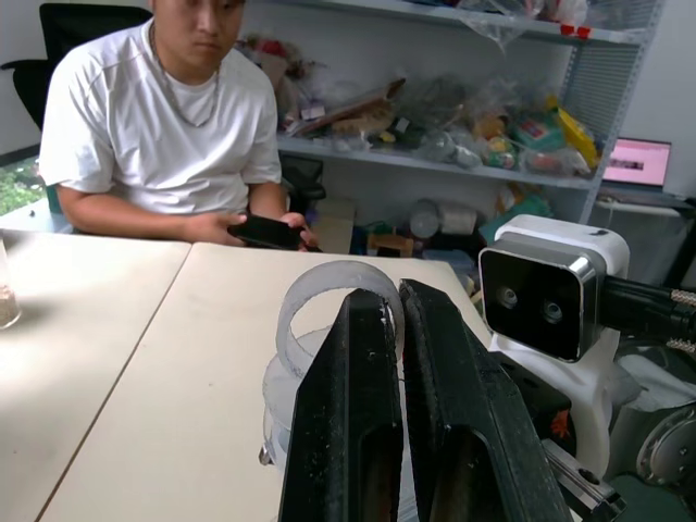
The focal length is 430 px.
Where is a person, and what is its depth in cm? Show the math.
Pixel: (163, 120)
Edge pixels: (39, 160), (275, 105)
Apparent size = √((275 - 39)² + (160 - 105)²) = 242 px
Actual size ≈ 49.9 cm
Depth = focal length · actual size / apparent size = 430 · 49.9 / 242 = 88.7 cm
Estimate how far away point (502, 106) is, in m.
1.559
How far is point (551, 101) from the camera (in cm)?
158.3
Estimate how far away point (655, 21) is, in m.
1.261
